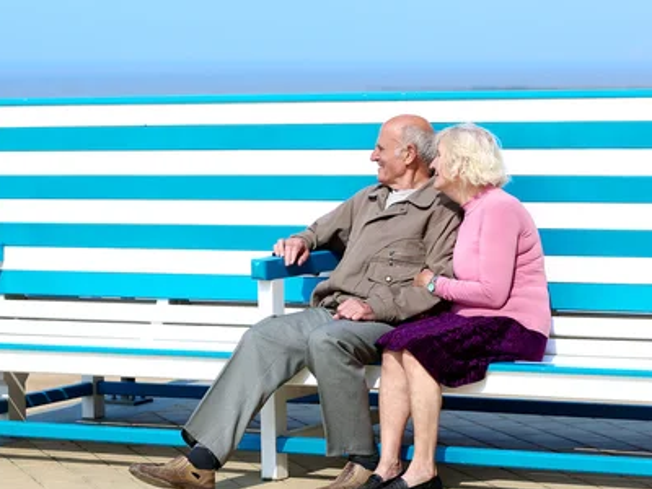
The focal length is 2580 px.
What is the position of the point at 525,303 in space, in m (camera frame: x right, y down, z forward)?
(0.64, 0.19, 8.23)

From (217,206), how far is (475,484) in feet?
5.53

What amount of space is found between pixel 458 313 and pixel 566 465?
0.65 metres

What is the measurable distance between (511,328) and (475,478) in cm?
72

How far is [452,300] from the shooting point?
8271 mm

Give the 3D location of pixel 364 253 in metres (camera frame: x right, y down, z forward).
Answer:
(0.13, 0.03, 8.58)

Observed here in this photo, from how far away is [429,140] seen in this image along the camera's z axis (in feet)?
28.6

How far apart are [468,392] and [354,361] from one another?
1.38 feet

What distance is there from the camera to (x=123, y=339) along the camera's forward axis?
9505 millimetres

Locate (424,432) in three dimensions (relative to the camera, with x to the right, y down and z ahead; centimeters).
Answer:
(31, 59, 802)

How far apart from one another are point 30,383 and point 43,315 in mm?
4625

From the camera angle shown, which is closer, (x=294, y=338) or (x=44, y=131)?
(x=294, y=338)

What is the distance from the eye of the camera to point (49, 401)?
403 inches

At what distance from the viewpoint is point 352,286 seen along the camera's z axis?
8.58 m

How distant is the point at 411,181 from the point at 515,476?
106 centimetres

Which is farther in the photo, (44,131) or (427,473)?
(44,131)

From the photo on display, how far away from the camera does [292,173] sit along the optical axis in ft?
30.8

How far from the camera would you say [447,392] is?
26.4 ft

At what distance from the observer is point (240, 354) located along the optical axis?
8.29 metres

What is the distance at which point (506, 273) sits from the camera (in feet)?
26.8
